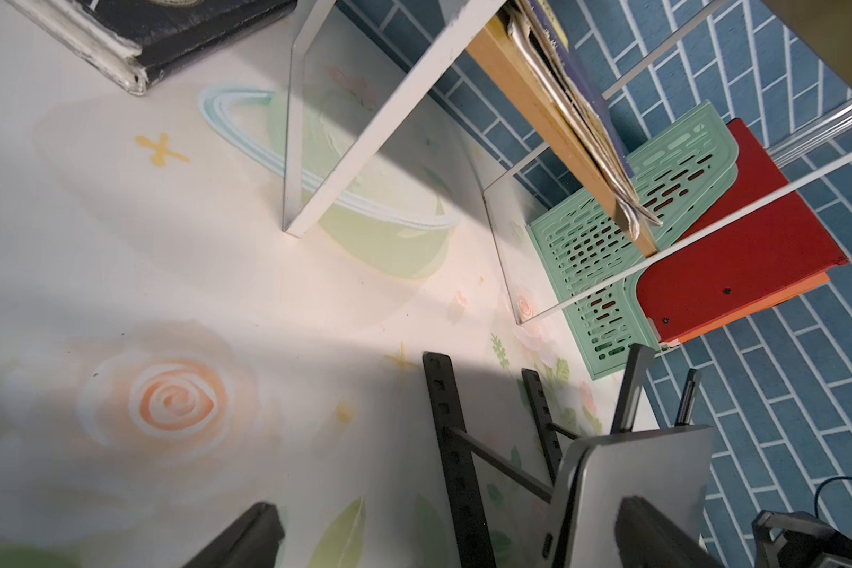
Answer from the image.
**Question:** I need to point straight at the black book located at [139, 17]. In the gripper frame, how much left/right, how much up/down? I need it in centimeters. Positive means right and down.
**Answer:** -17.2, -13.2

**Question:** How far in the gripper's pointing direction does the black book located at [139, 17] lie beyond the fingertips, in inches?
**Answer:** 7.3

